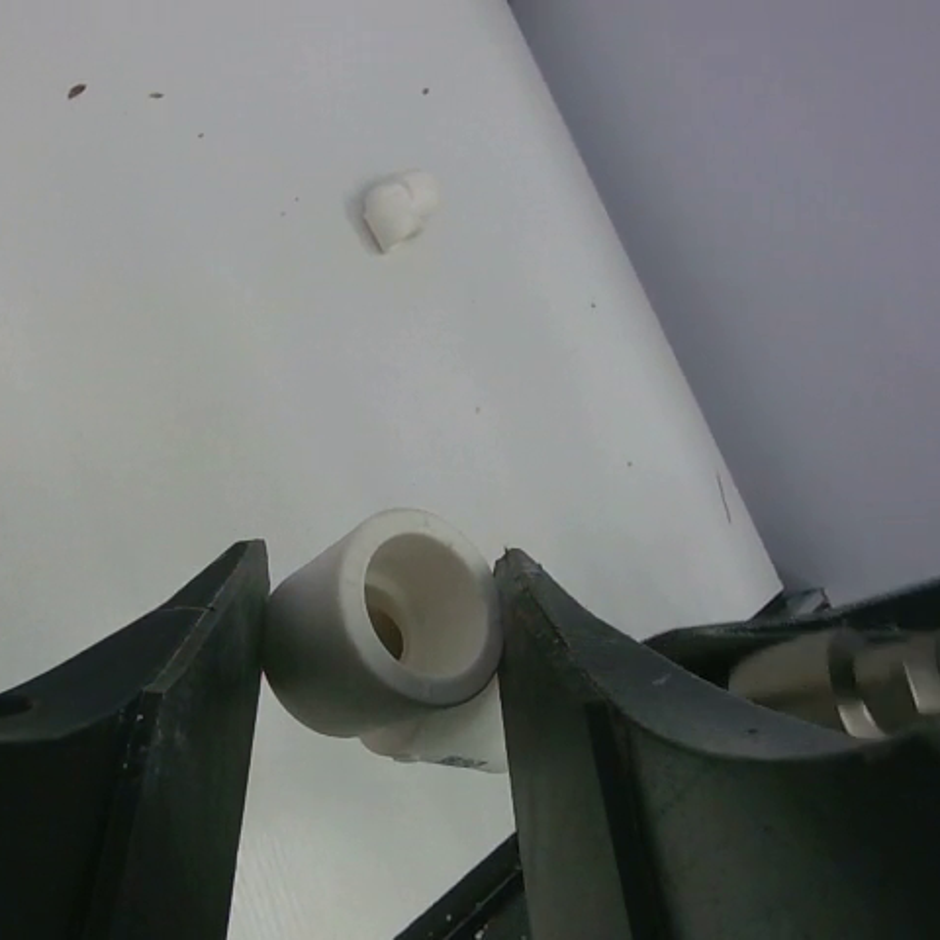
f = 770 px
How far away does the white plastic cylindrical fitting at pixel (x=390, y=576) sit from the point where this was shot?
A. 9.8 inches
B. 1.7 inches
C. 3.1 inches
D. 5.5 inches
D
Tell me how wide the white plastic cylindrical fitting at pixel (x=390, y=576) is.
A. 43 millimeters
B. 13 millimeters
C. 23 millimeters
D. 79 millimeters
A
